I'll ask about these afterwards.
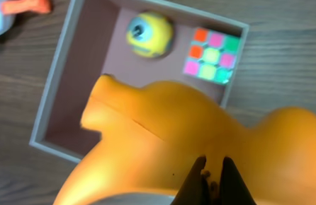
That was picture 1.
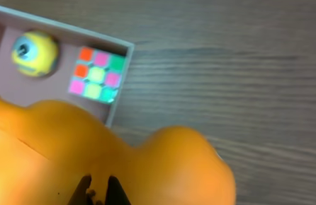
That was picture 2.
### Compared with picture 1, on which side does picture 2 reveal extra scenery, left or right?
right

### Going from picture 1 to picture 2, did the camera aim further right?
yes

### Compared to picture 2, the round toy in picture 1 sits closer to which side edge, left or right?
right

